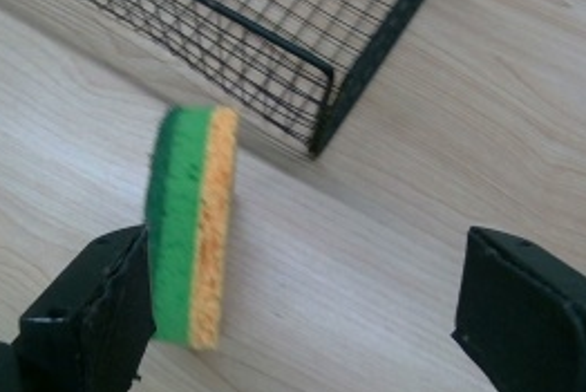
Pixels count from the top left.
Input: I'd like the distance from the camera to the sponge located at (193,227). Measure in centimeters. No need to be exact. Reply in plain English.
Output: The camera is separated from the sponge located at (193,227) by 15 cm.
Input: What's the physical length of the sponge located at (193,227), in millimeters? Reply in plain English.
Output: Taking its longest dimension, the sponge located at (193,227) measures about 74 mm.
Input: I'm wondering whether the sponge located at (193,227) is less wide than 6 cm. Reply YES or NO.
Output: YES
